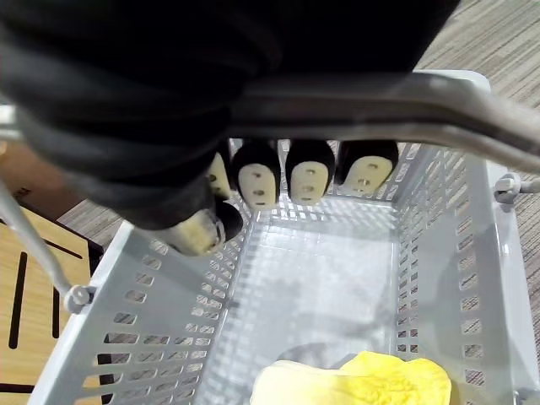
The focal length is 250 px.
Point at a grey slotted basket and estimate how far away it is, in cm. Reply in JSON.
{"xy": [308, 287], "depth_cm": 35.2}
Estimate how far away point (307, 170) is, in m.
0.09
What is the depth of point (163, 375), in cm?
25.3
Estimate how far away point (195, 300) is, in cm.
28.5
